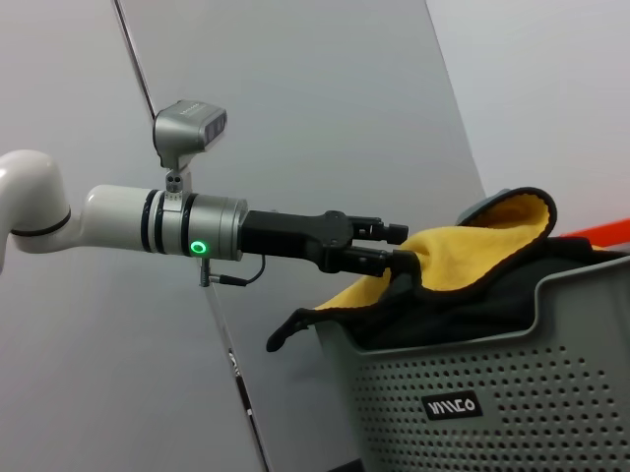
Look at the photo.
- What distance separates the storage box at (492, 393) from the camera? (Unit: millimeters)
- Approx. 479 mm.
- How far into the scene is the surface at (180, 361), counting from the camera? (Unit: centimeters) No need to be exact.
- Approx. 65 cm.
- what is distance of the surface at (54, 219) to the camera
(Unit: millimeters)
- Approx. 471 mm.
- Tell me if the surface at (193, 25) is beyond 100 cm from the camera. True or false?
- False.
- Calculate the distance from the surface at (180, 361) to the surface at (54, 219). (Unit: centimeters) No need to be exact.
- Approx. 24 cm.
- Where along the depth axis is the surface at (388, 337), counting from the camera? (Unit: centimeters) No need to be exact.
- Approx. 53 cm.
